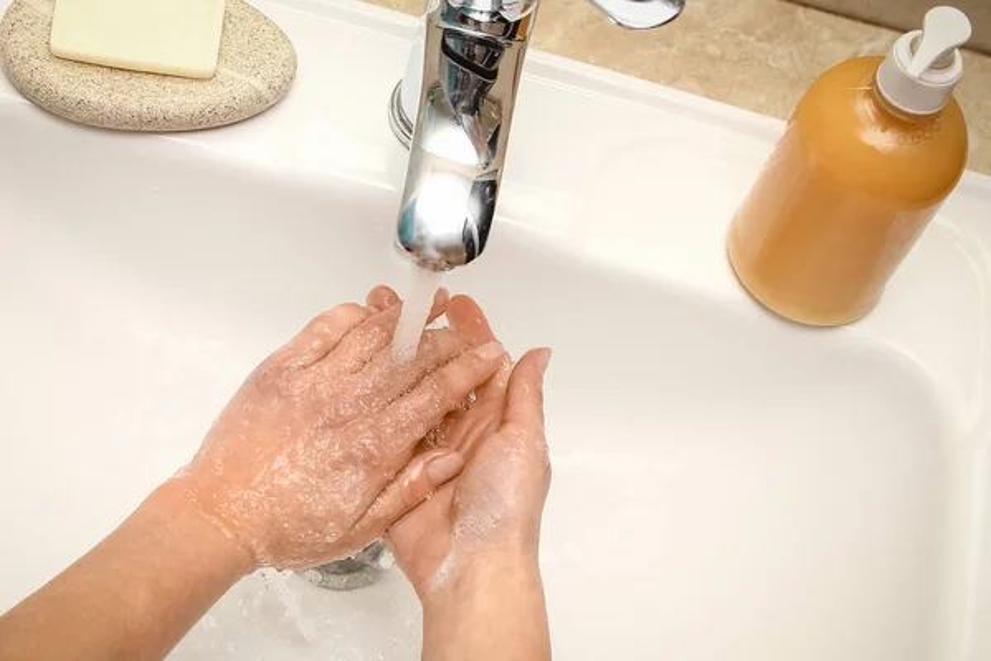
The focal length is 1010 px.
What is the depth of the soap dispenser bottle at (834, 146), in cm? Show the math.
Opposite edges: (964, 14), (766, 308)
Real span ~ 17.6 cm
Apparent span = sqrt((964 - 766)**2 + (308 - 14)**2) = 354 px
Depth = focal length * real span / apparent span = 1010 * 17.6 / 354 = 50.2 cm
